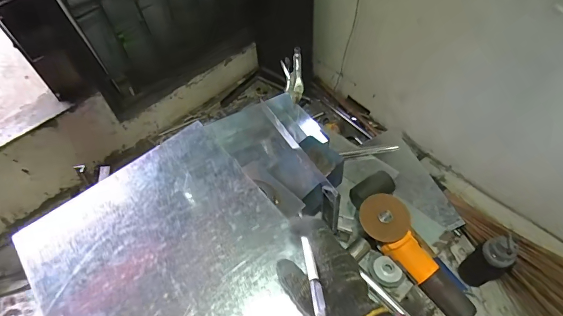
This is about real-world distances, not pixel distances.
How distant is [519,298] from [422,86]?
0.807 meters

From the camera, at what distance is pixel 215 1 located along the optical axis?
1.540 m

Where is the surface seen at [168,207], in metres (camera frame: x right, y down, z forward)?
(-0.186, 0.081, 0.587)

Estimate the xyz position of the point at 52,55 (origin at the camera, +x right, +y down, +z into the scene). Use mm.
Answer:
(-782, -352, 1224)

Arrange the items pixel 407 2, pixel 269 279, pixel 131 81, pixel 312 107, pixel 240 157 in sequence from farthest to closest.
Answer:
1. pixel 312 107
2. pixel 131 81
3. pixel 407 2
4. pixel 240 157
5. pixel 269 279

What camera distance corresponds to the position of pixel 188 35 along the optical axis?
1575 millimetres

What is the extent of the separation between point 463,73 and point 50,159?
1490mm

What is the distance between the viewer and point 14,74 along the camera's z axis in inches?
61.12

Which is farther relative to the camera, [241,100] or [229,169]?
[241,100]

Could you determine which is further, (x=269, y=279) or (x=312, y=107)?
(x=312, y=107)

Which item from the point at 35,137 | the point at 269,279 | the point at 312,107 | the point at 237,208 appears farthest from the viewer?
the point at 312,107

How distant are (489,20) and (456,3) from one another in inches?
4.27

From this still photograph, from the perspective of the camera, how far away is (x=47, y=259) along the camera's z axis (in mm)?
548

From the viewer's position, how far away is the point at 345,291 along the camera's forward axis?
42.4cm

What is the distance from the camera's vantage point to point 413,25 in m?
1.227

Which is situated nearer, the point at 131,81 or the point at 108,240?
the point at 108,240

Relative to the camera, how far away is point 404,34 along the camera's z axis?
4.213ft

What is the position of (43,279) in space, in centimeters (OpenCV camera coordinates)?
(-35.3, 17.9, 53.1)

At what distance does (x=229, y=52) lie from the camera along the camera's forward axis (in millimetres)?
1736

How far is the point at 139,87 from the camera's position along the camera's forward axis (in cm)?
156.1

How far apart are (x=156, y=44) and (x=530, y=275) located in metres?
1.609

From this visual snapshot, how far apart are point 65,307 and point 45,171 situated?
1099 millimetres

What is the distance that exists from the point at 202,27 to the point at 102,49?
0.427 meters
